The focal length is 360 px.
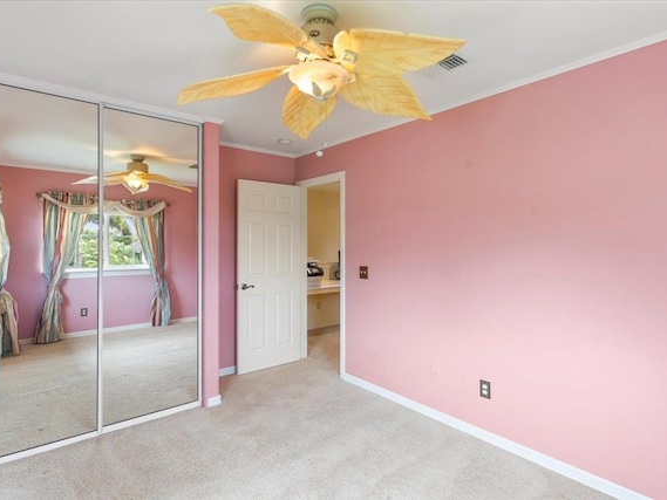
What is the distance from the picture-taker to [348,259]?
11.8 ft

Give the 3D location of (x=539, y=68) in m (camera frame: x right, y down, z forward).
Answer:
(1.23, -1.08, 2.13)

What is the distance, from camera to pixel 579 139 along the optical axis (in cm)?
204

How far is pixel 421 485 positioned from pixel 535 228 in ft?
5.46

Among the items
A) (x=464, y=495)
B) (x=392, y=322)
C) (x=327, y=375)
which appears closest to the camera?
(x=464, y=495)

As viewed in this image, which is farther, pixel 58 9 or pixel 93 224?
pixel 93 224

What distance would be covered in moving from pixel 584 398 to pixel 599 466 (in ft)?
1.19

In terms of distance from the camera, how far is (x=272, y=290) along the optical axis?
4030 mm

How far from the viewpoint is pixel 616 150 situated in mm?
1913

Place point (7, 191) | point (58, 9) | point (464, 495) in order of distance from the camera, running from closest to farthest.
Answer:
point (58, 9)
point (464, 495)
point (7, 191)

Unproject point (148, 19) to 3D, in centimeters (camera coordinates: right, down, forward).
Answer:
(-85, -106, 171)

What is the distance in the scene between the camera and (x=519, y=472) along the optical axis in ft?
7.01

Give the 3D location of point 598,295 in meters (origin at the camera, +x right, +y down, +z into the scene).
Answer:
(1.48, 0.26, 1.98)

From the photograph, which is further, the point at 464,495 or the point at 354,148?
the point at 354,148

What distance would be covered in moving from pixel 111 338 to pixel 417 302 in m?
2.34

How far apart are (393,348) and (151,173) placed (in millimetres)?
2436

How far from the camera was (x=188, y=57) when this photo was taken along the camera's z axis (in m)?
2.05

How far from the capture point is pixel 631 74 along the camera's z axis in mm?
1859

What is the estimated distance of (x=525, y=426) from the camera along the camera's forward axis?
2.29 metres

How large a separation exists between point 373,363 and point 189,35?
111 inches

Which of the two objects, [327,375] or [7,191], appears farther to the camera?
[327,375]

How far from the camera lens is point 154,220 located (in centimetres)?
288

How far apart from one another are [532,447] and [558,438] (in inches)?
7.4
